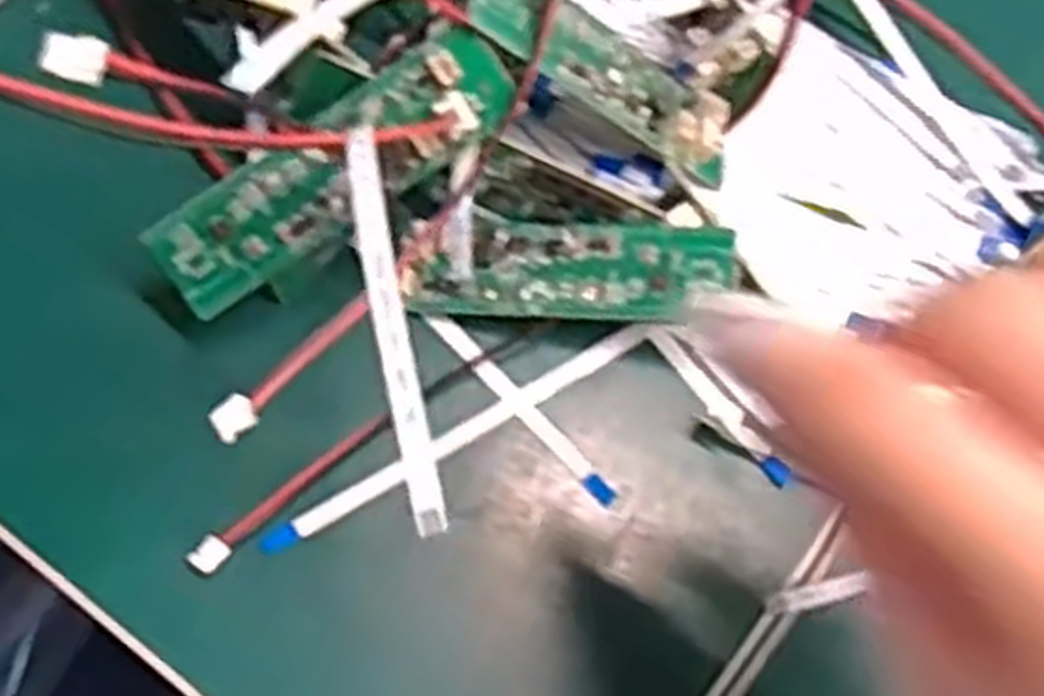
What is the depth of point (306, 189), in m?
0.263
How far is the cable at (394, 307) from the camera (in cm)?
20.0
